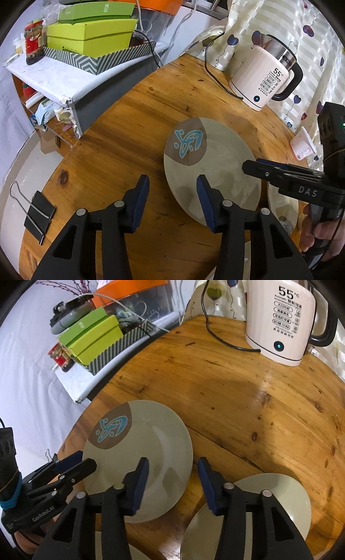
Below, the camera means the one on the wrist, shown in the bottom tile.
<question>Report the depth value at the round wooden counter at x=237, y=400. Measure in cm.</question>
<answer>15.9 centimeters.</answer>
<question>What is the distance between the camera and the spot at pixel x=99, y=465, in cm?</question>
<answer>15.4 centimeters.</answer>
<question>How far is it from the round wooden counter at x=237, y=400 over to the spot at pixel x=99, y=465, in cm?</question>
<answer>20.4 centimeters.</answer>
<question>What's the camera's distance to the spot at pixel x=225, y=456, in cm?</question>
<answer>13.5 centimeters.</answer>
<question>I need to know if the spot at pixel x=196, y=367 is closer than 9.2 centimeters to the camera. Return a boolean.</question>
<answer>False</answer>
<question>Guess how far the spot at pixel x=109, y=524 is from the lens. Measure in cm.</question>
<answer>4.5 centimeters.</answer>
